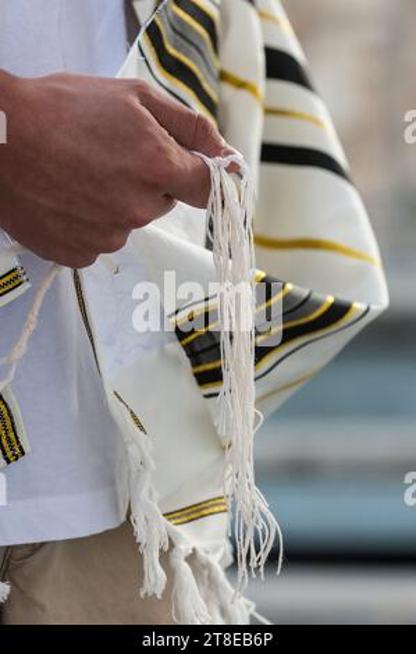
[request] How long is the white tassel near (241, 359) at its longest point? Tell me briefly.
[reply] It's about 0.36 m long.
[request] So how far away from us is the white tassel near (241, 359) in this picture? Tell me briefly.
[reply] About 1.53 m from the camera.
